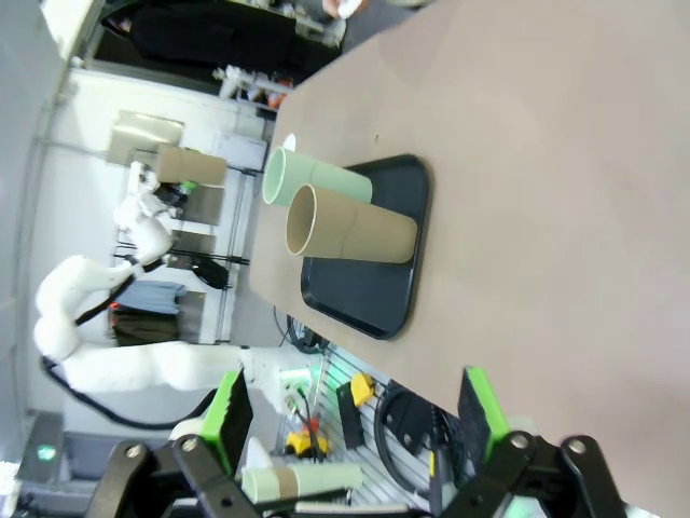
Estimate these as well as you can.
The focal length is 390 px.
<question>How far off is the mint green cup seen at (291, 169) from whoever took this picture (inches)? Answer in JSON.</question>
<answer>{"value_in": 20.8}</answer>
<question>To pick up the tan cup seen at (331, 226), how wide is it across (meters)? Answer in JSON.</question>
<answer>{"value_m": 0.069}</answer>
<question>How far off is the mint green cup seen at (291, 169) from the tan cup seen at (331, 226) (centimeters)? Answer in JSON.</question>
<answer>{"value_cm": 14.9}</answer>
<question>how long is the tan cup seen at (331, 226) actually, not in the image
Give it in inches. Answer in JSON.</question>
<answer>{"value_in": 6.6}</answer>
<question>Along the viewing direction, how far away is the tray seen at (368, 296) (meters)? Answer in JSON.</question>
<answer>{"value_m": 0.594}</answer>
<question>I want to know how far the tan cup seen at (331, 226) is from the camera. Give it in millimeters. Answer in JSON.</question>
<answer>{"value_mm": 427}</answer>
